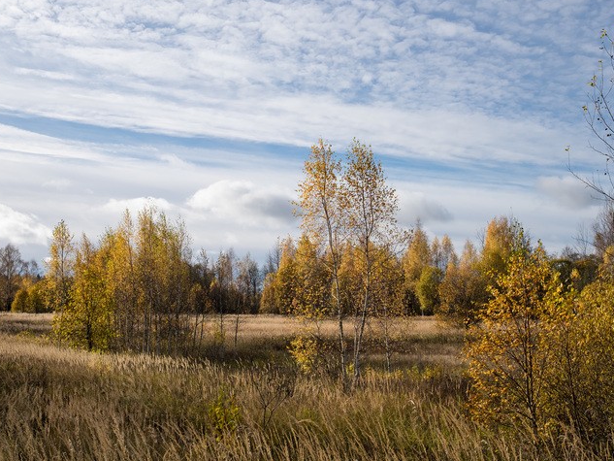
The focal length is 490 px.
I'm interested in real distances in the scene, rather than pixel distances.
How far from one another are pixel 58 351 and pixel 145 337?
45.2ft

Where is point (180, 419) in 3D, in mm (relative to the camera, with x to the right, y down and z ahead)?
(-2071, 3119, 8138)

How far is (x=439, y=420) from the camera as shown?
7.54 meters

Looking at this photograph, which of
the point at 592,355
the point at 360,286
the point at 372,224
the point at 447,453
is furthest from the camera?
the point at 360,286

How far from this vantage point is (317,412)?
24.9 feet

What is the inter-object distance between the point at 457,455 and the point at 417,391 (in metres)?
6.46

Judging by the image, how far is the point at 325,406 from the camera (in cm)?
773

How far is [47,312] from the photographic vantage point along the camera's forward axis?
227ft

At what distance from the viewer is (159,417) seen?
8372 mm

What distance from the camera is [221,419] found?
6470mm

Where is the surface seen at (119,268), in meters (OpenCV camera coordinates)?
(-12.22, 2.49, 32.69)

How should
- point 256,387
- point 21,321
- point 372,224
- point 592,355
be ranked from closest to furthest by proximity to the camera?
point 592,355 → point 256,387 → point 372,224 → point 21,321

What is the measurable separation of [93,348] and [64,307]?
2.62 m

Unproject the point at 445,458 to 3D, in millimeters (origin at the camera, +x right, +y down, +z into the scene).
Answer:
(1453, 2387, 5051)

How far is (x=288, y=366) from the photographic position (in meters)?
21.8

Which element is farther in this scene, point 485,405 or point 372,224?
point 372,224

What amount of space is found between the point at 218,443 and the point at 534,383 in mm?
4706

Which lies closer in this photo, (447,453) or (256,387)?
(447,453)

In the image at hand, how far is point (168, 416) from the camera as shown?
26.9 feet

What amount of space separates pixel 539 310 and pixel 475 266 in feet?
119

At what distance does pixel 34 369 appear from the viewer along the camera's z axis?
12.7 metres

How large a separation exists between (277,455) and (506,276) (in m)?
4.30

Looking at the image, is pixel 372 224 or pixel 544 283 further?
pixel 372 224
